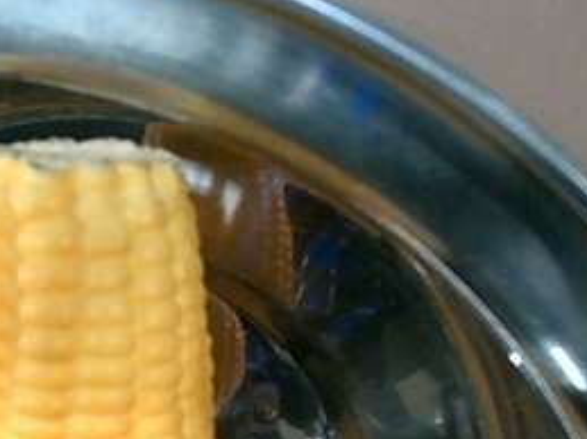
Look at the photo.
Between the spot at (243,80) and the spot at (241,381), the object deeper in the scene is the spot at (241,381).
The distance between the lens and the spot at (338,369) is 0.196m.
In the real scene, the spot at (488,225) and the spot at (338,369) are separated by 0.084m, point to point.
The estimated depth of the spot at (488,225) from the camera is 0.120m.
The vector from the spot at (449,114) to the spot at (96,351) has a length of 0.053m.
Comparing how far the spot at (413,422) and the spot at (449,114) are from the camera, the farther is the spot at (413,422).
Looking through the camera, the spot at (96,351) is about 0.108m away.
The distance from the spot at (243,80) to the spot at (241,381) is 0.100m.
